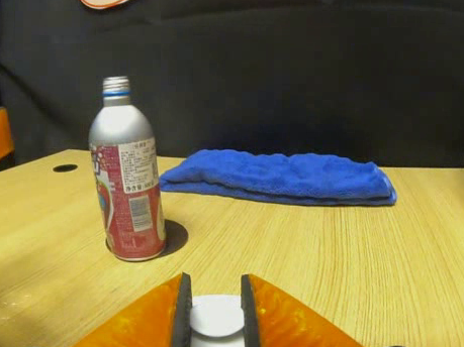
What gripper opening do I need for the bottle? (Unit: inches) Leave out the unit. 2.4
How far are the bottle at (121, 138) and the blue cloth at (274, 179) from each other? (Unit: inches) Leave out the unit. 11.0
